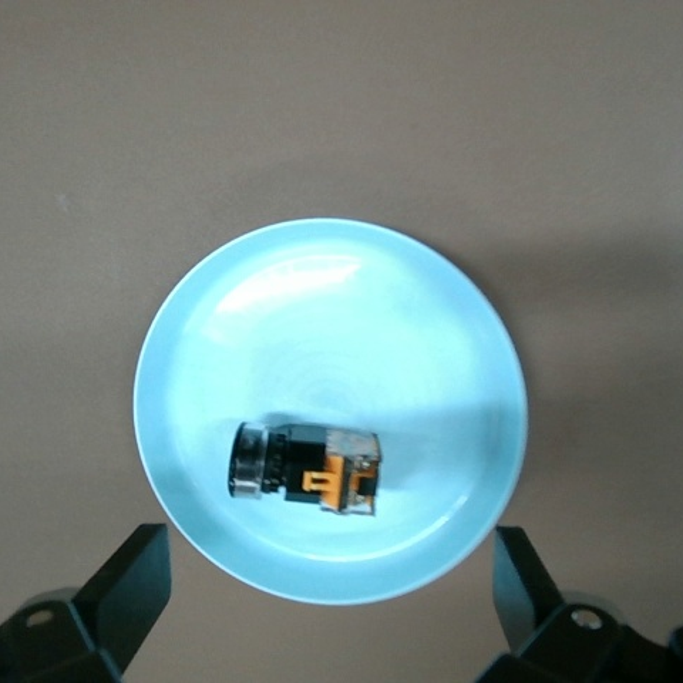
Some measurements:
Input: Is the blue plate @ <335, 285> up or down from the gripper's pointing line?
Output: up
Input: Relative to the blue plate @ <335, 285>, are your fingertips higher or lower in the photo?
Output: lower
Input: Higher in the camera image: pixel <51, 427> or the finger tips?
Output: pixel <51, 427>
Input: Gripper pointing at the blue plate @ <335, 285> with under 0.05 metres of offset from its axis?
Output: no
